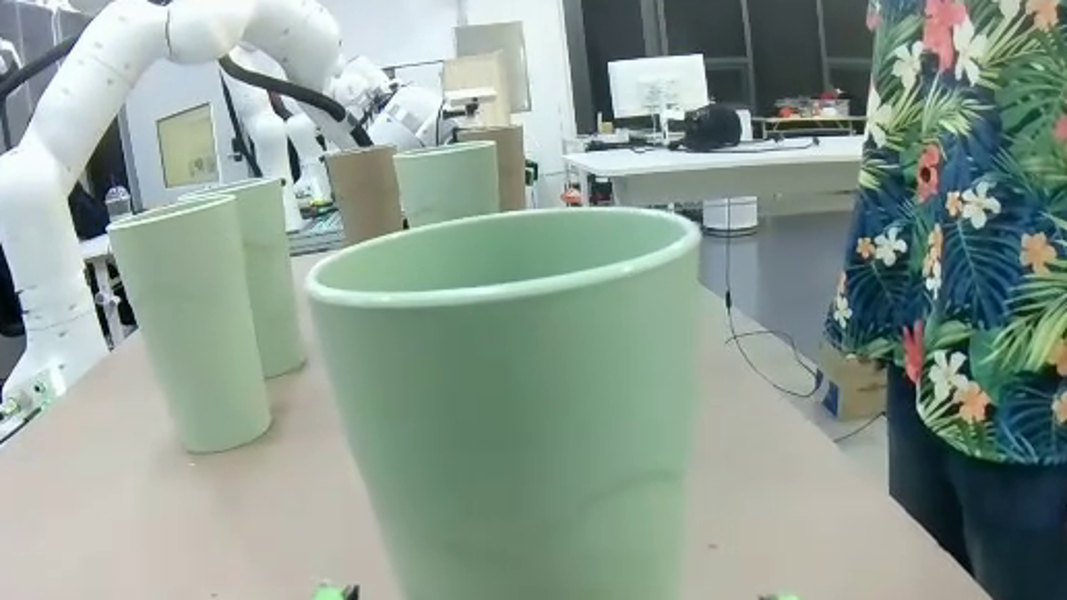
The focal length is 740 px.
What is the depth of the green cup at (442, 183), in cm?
61.3
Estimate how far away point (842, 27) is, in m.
5.881
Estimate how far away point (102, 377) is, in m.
0.674
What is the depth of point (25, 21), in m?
4.193
